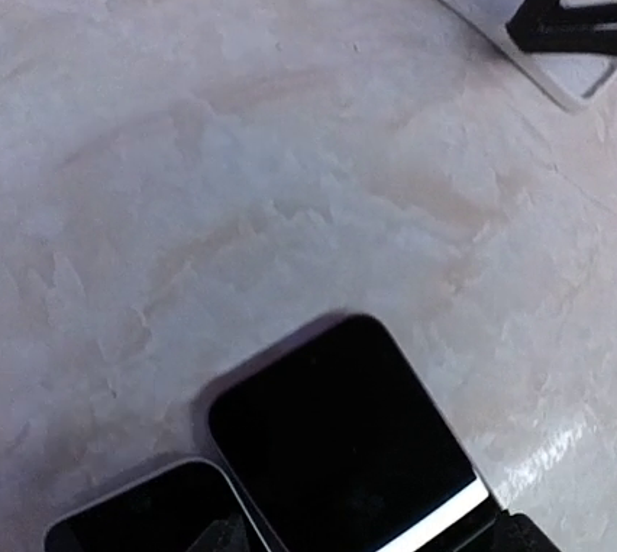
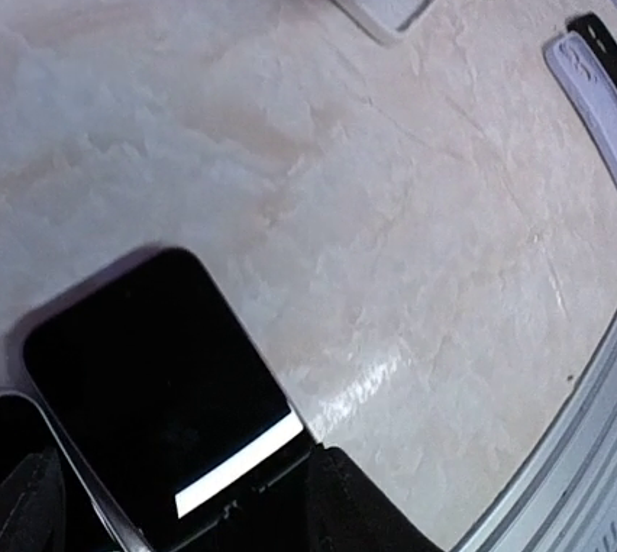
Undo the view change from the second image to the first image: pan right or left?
right

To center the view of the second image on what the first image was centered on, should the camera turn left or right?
left

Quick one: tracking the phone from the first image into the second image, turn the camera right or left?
left

